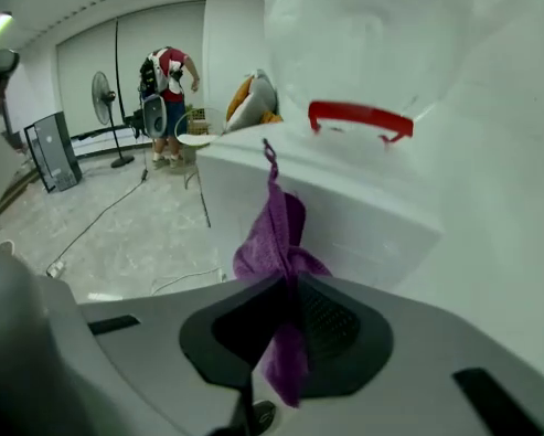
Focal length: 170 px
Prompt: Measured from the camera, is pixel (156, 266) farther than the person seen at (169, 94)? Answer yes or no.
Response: no

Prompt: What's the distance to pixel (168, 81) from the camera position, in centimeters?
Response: 130.1 centimeters

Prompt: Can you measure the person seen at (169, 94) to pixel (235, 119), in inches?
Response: 32.7 inches

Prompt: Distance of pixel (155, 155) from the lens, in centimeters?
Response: 196.0 centimeters

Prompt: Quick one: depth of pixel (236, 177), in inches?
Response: 6.9 inches

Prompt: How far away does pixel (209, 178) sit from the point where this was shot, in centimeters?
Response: 20.5 centimeters

